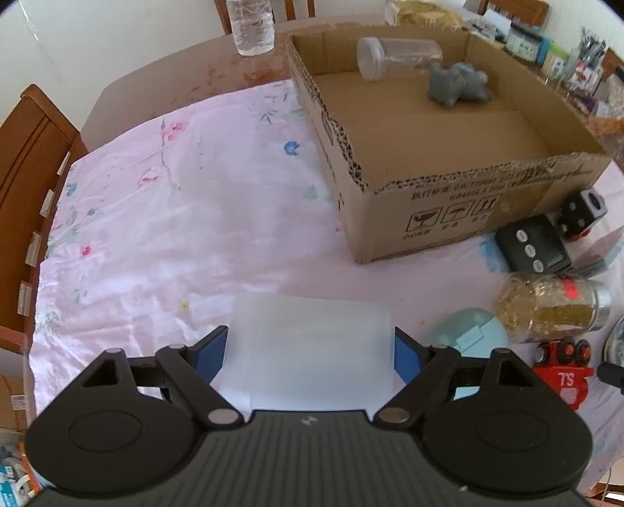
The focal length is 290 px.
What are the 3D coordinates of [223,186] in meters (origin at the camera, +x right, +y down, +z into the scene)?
(-0.071, -0.063, 0.229)

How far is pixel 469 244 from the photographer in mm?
190

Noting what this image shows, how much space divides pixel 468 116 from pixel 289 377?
28.2 cm

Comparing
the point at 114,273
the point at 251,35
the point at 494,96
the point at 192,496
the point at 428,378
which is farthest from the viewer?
the point at 251,35

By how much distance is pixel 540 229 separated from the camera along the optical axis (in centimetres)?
18.2

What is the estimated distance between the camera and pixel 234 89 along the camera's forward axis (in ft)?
1.028

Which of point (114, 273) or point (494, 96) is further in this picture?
point (494, 96)

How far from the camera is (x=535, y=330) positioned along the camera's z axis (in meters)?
0.130

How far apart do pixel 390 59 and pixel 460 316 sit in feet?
0.848

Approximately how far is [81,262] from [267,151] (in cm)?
20.4

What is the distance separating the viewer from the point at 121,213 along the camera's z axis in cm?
23.0

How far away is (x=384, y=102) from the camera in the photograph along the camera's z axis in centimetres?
25.3

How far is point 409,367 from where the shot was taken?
11.1cm

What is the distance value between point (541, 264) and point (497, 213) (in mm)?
59

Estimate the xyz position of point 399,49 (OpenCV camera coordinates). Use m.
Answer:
(0.097, -0.226, 0.237)

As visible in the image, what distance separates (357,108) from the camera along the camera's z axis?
249mm

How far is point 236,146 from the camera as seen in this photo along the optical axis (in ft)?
0.825

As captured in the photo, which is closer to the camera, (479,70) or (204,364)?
(204,364)

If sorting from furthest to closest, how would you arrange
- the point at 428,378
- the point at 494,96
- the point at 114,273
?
the point at 494,96, the point at 114,273, the point at 428,378

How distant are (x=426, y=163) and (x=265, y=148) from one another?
140 mm

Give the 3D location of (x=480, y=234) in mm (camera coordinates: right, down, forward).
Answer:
(129, -20, 191)

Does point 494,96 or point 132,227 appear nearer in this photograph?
point 132,227

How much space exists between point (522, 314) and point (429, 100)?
231mm
